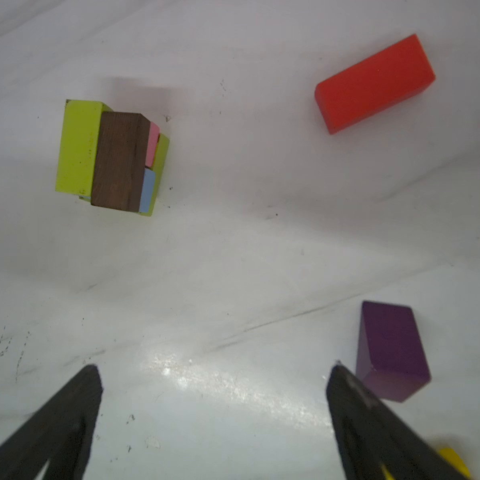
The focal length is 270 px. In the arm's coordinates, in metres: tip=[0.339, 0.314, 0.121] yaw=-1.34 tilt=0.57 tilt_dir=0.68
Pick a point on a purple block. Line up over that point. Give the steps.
Purple block: pixel (391, 369)
Where the gripper would land: (248, 305)
Offset right in the image: about 0.082 m
Offset up in the image: about -0.021 m
Image right, in the arm's axes = (cos(yaw), sin(yaw)) = (cos(-1.34), sin(-1.34)) = (0.229, -0.973)
Image up, in the arm's axes = (-sin(yaw), cos(yaw)) = (0.973, 0.229)
Move = offset right * image right + offset up * image up = 0.082 * (0.229, -0.973) + (-0.021) * (0.973, 0.229) = (-0.002, -0.085) m
New position = tip + move = (0.339, 0.314) + (-0.002, -0.085) = (0.337, 0.229) m
Distance to move = sqrt((-0.002)^2 + (-0.085)^2) = 0.085 m
Lined up before moving (within 0.02 m)? 0.085 >= 0.02, so no
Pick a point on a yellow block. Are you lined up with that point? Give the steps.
Yellow block: pixel (81, 111)
Where the gripper would land: (248, 305)
Offset right in the image: about -0.106 m
Offset up in the image: about 0.128 m
Image right, in the arm's axes = (cos(yaw), sin(yaw)) = (cos(-1.34), sin(-1.34)) = (0.229, -0.973)
Image up, in the arm's axes = (-sin(yaw), cos(yaw)) = (0.973, 0.229)
Move = offset right * image right + offset up * image up = -0.106 * (0.229, -0.973) + 0.128 * (0.973, 0.229) = (0.100, 0.132) m
New position = tip + move = (0.339, 0.314) + (0.100, 0.132) = (0.439, 0.446) m
Distance to move = sqrt(0.100^2 + 0.132^2) = 0.166 m
Lined up (within 0.02 m)? 0.166 >= 0.02, so no
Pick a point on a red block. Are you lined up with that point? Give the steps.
Red block: pixel (383, 81)
Where the gripper would land: (248, 305)
Offset right in the image: about 0.086 m
Offset up in the image: about 0.137 m
Image right, in the arm's axes = (cos(yaw), sin(yaw)) = (cos(-1.34), sin(-1.34)) = (0.229, -0.973)
Image up, in the arm's axes = (-sin(yaw), cos(yaw)) = (0.973, 0.229)
Move = offset right * image right + offset up * image up = 0.086 * (0.229, -0.973) + 0.137 * (0.973, 0.229) = (0.153, -0.052) m
New position = tip + move = (0.339, 0.314) + (0.153, -0.052) = (0.492, 0.262) m
Distance to move = sqrt(0.153^2 + (-0.052)^2) = 0.162 m
Lined up (within 0.02 m)? 0.162 >= 0.02, so no
